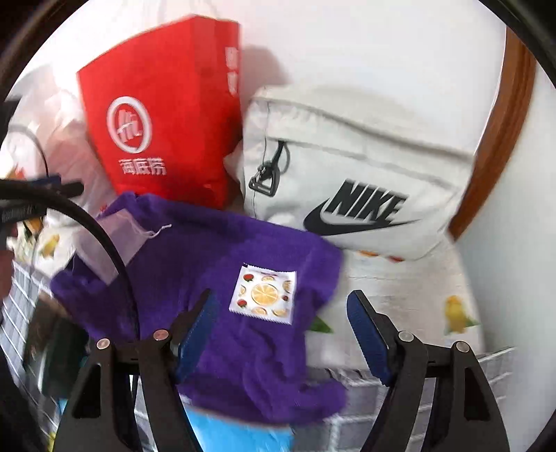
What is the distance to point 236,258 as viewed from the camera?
0.833 feet

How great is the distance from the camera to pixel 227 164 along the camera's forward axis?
272 millimetres

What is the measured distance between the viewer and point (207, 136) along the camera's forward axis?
213mm

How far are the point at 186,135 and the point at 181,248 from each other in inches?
5.64

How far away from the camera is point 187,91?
0.538 feet

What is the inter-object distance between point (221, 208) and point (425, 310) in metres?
0.317

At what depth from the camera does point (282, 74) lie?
253mm

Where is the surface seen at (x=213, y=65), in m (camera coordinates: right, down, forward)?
(-0.076, -0.187, 0.169)

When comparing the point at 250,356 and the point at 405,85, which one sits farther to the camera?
the point at 405,85

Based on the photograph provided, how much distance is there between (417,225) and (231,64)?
31.4cm

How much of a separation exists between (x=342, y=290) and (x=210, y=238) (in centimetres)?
17.9

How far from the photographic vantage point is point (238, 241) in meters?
0.265

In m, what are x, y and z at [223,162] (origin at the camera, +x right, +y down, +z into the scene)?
(-0.080, -0.101, 0.269)

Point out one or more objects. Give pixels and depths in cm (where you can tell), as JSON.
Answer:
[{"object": "fruit-print sachet", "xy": [264, 293], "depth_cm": 22.4}, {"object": "wire basket", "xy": [493, 365]}, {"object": "purple towel", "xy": [208, 250], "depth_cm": 26.0}]

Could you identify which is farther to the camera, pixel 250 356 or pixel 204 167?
pixel 204 167

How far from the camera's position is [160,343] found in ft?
0.211

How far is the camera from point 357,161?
211mm
